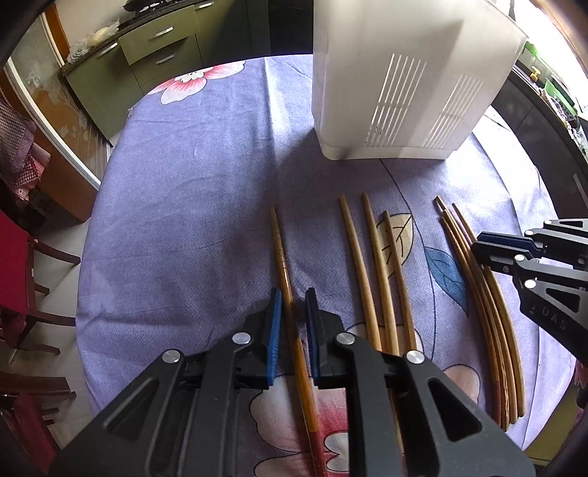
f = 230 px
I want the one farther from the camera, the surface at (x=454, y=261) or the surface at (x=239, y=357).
The surface at (x=454, y=261).
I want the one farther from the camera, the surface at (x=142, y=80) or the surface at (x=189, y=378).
The surface at (x=142, y=80).
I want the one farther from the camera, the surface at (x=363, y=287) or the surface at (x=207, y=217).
The surface at (x=207, y=217).
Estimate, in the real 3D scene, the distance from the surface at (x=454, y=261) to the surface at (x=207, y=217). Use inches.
Around 7.3 in.
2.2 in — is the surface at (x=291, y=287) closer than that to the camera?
No.
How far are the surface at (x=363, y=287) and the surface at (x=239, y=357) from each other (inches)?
Around 3.4 in.
